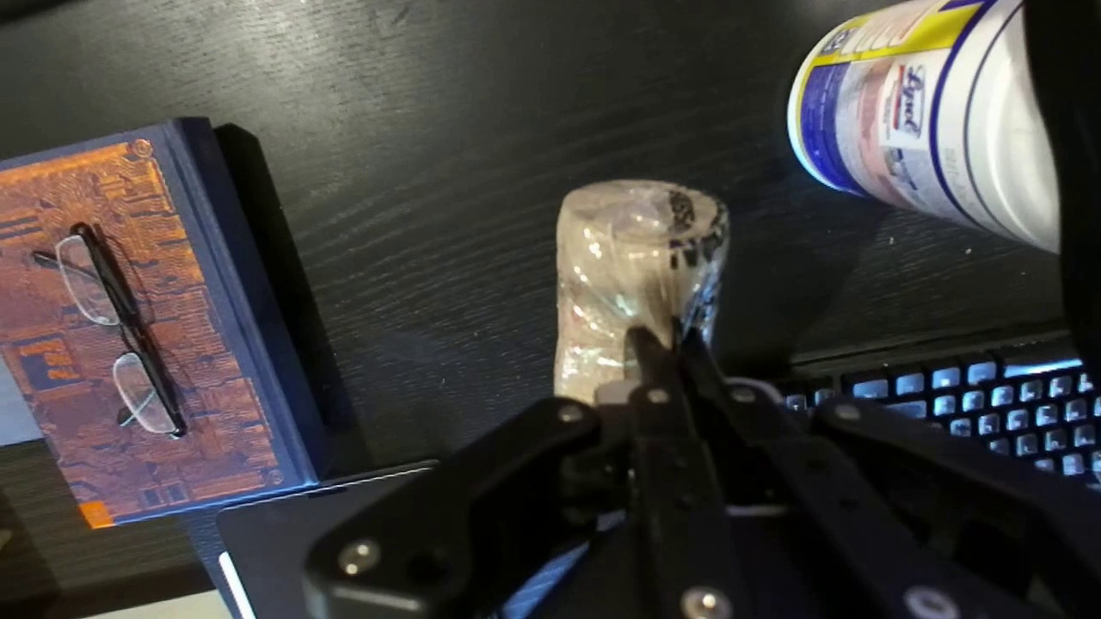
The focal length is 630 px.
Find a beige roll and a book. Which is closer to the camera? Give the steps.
Beige roll: pixel (631, 248), depth ≈ 16.3 cm
Book: pixel (194, 336), depth ≈ 37.5 cm
Depths: 16.3 < 37.5
Closer to the camera: beige roll
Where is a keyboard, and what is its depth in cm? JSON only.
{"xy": [971, 404], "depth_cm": 41.7}
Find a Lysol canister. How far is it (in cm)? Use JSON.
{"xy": [920, 119], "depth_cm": 25.2}
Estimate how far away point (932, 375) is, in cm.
41.3
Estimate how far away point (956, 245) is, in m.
0.417
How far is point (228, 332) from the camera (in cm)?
37.5
